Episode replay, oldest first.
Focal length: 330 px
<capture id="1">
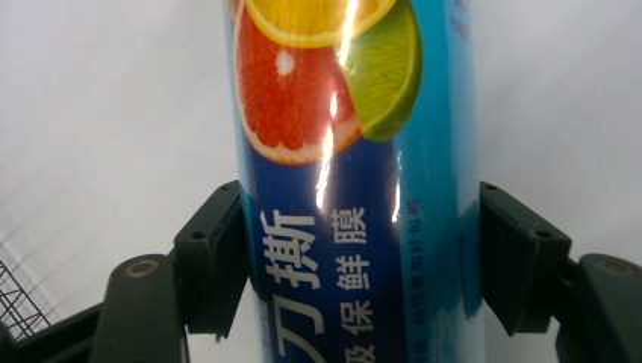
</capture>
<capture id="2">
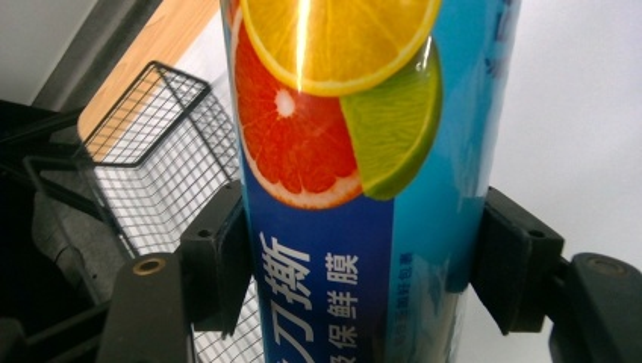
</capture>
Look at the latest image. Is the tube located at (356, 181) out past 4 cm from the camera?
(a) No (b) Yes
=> (b)
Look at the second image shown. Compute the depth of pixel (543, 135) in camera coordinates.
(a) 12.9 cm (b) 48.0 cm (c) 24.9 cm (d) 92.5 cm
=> (c)
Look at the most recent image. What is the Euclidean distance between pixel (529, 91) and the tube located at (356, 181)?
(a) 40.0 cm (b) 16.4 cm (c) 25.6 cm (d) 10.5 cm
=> (c)
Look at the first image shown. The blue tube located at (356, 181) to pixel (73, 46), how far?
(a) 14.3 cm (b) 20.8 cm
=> (a)
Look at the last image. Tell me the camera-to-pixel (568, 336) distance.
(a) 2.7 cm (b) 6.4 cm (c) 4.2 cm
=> (b)
